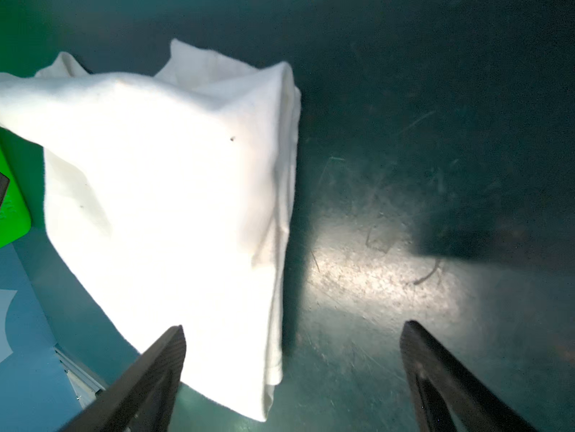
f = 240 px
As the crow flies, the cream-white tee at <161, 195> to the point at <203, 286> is 0.063 m.
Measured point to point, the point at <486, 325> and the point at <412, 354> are 0.047 m apart.
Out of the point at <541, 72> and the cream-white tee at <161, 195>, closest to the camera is the point at <541, 72>.
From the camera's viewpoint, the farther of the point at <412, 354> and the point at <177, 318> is the point at <177, 318>.
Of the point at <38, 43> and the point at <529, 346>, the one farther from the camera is the point at <38, 43>.
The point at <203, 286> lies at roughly 0.161 m from the camera.
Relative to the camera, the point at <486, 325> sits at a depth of 0.110 m.
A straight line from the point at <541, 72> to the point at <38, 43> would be 0.340 m long.
